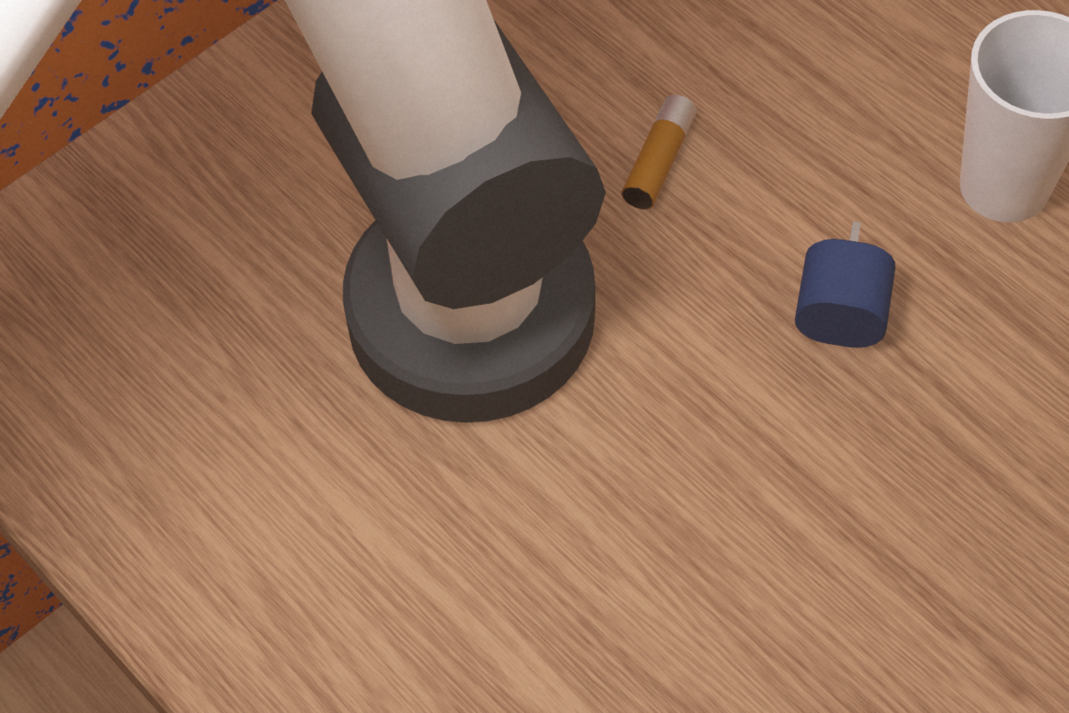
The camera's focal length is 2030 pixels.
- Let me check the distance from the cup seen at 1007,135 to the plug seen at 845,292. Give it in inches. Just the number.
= 4.3
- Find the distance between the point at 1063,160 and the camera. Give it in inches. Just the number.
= 39.5
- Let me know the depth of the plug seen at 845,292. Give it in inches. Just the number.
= 38.6
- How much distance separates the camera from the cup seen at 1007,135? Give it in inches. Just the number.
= 38.5
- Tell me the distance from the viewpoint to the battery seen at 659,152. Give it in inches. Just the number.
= 41.4
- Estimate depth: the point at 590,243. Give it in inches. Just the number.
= 41.2
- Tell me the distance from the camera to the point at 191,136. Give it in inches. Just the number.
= 42.8
